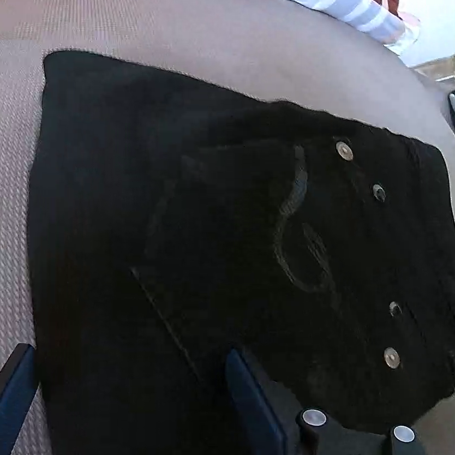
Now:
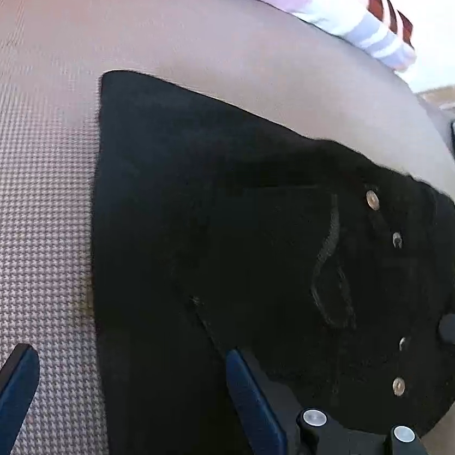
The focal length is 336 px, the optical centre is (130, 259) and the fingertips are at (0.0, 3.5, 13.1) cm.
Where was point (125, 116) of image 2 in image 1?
[67, 95]
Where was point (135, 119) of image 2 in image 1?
[77, 97]
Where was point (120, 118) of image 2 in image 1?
[62, 98]
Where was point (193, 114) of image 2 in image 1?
[139, 86]
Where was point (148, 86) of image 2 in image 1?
[90, 64]
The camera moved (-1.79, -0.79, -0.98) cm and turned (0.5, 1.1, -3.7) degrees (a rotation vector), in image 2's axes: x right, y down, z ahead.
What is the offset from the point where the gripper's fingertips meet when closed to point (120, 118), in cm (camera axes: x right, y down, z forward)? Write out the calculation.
In image 1: (62, 98)
Lens distortion: too large to triangulate
Estimated depth ≈ 14.1 cm
Right of the camera ≈ -0.4 cm
Down from the camera ≈ -6.3 cm
From the fingertips = (right, down, depth) - fingertips = (-0.4, -6.3, 14.1) - (0.0, 3.5, 13.1) = (-0.4, -9.8, 1.0) cm
Between the fingers? no
